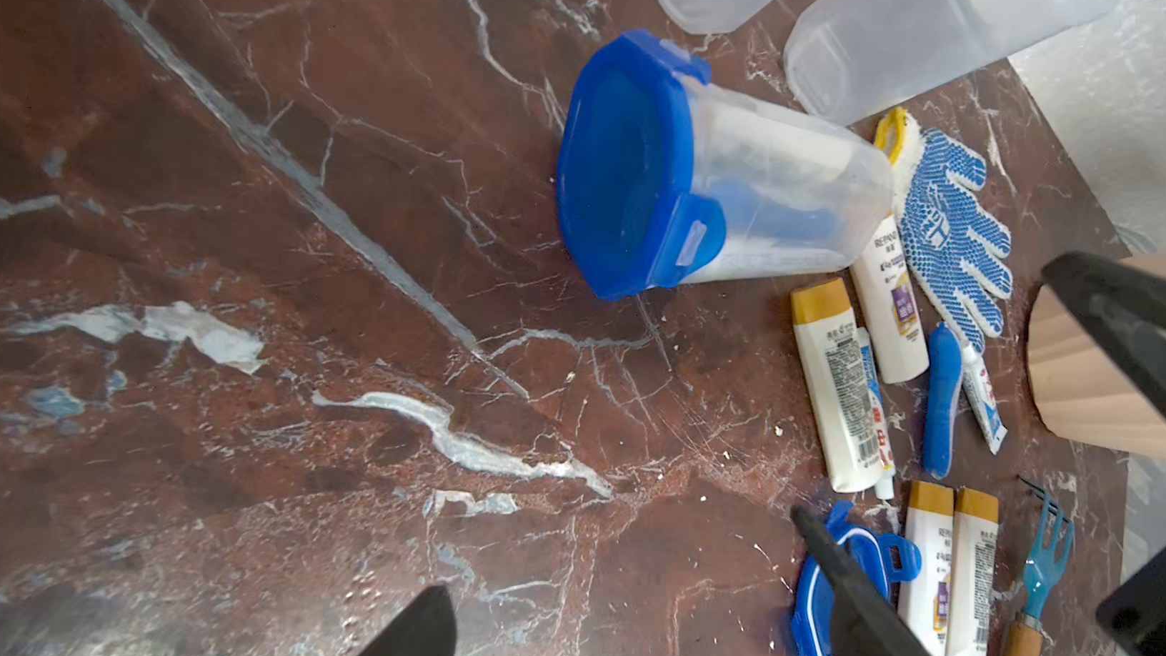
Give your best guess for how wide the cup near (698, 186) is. 7.8 centimeters
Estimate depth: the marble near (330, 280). 17.3 centimeters
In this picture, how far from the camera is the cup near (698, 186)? 15.9 centimeters
